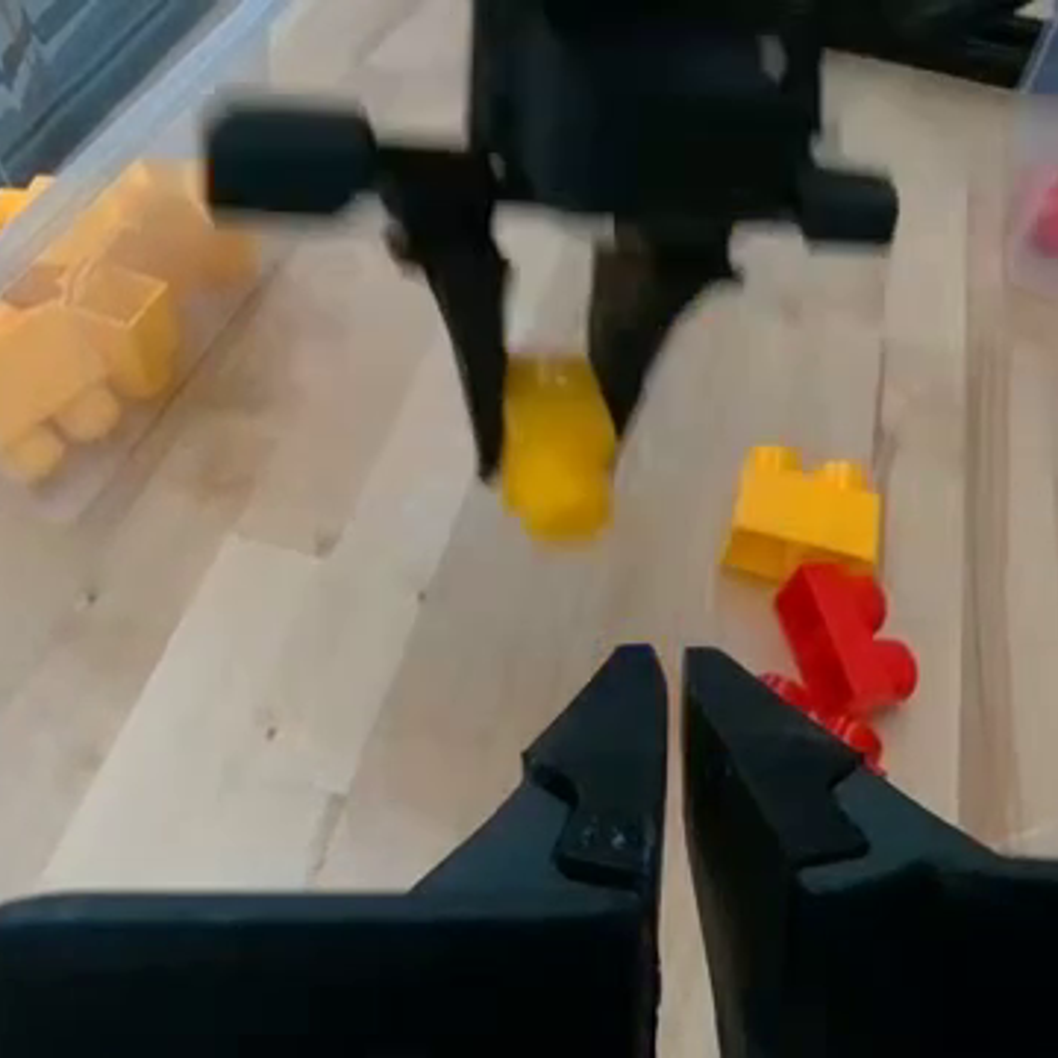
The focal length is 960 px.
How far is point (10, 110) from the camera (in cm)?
52.3
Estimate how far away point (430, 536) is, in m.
0.437
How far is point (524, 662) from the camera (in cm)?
40.5
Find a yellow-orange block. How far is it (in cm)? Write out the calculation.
Position in the image: (809, 515)
Edges: (734, 504), (881, 536)
Apparent size = √((881 − 734)² + (536 − 504)²) = 150 px
Physical size ≈ 6.6 cm
Distance from the camera = focal length × physical size ÷ apparent size = 960 × 6.6 ÷ 150 = 42.2 cm
